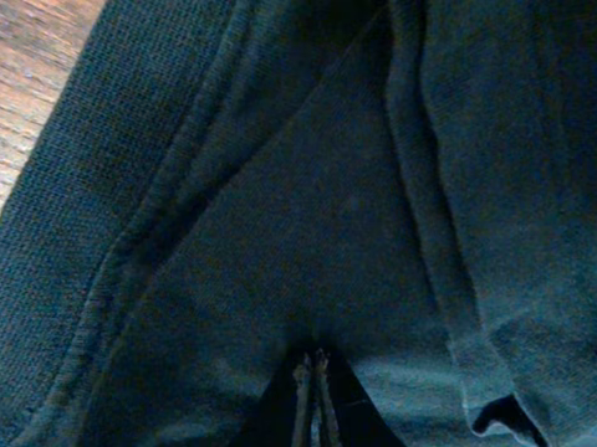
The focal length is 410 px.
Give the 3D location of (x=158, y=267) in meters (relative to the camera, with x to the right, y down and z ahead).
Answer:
(-0.029, 0.009, 0.085)

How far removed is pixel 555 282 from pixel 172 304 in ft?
0.29

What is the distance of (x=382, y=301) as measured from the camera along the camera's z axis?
0.09m

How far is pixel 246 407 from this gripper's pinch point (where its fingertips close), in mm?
19

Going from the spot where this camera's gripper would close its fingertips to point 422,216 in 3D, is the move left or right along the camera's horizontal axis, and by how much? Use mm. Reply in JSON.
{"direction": "right", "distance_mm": 24}

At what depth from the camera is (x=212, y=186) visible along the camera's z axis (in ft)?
0.27

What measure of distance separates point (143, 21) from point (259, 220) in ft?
0.13

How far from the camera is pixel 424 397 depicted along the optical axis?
103mm

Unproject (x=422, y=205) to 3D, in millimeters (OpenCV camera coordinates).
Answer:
(27, -4, 86)

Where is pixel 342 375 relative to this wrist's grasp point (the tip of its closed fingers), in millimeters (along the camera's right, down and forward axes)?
(6, -5, -20)

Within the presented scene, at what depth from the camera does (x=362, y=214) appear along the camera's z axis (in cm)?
8.6

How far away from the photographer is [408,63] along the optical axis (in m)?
0.08

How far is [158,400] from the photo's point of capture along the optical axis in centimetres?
9.5

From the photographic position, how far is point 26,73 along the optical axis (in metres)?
0.07

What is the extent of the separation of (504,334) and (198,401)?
0.08 meters

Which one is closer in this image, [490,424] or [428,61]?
[428,61]

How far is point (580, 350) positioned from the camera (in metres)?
0.10

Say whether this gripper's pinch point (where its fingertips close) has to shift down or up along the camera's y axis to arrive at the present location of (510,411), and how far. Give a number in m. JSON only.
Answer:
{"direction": "down", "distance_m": 0.018}

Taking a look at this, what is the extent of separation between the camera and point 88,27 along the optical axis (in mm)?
68

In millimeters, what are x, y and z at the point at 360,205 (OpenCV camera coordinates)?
(13, -4, 85)

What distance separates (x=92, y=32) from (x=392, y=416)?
0.11 meters

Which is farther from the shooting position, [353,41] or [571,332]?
[571,332]

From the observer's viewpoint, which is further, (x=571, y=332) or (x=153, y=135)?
(x=571, y=332)

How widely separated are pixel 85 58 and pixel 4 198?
0.03 metres

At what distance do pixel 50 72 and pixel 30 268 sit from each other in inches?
1.46
